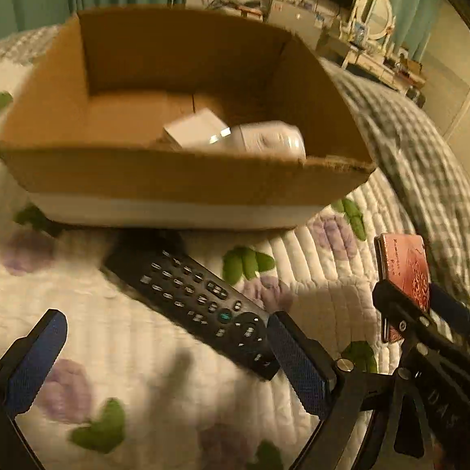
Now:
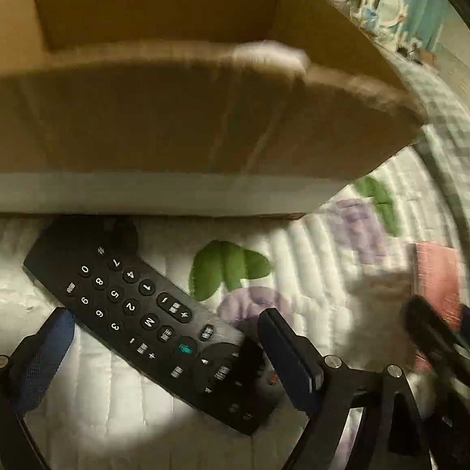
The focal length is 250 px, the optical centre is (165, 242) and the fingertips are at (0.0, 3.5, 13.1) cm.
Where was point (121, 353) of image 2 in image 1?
[181, 323]
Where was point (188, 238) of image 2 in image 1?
[218, 244]
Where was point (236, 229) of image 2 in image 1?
[249, 238]
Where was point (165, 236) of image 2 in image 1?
[203, 243]
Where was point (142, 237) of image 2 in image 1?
[187, 243]
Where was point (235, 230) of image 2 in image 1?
[249, 239]
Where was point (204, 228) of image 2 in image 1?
[228, 238]
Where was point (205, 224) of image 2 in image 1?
[229, 235]
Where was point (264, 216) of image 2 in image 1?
[268, 229]
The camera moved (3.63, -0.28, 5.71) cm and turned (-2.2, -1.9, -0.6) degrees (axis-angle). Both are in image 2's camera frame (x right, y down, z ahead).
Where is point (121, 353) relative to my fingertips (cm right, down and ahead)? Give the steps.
Same point in image 1: (181, 323)
Lens distortion: too large to triangulate
Estimated depth ≈ 10.5 cm
Right of the camera ≈ -2.0 cm
Down from the camera ≈ 5.1 cm
From the fingertips = (right, down, depth) − fingertips = (-2.0, 5.1, 10.5) − (0.0, 3.5, 13.1) = (-2.0, 1.6, -2.6) cm
Between the fingers? maybe
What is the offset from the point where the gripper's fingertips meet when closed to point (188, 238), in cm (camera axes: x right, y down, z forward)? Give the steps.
Same point in image 1: (218, 244)
Lens distortion: small
Corrected for the turn = (218, 244) rotated by (2.2, 1.9, 0.6) degrees = (227, 235)
Parallax in x = 227 − 188 = 39 px
Pixels from centre = 227 − 165 = 62 px
Depth = (focal length × move right − pixels from centre × move ahead) / parallax = (250 × 3.63 − 62 × 5.71) / 39 = (907.5 − 354.02) / 39 = 553.48 / 39 = 14.2 cm
Right of the camera = (x − centre x) × depth / focal length = (188 − 165) × 14.2 / 250 = 1.3 cm
Down from the camera = (y − centre y) × depth / focal length = (238 − 242) × 14.2 / 250 = -0.2 cm
From the fingertips = (right, down, depth) − fingertips = (1.3, -0.2, 14.2) − (0.0, 3.5, 13.1) = (1.3, -3.7, 1.1) cm
Between the fingers? no
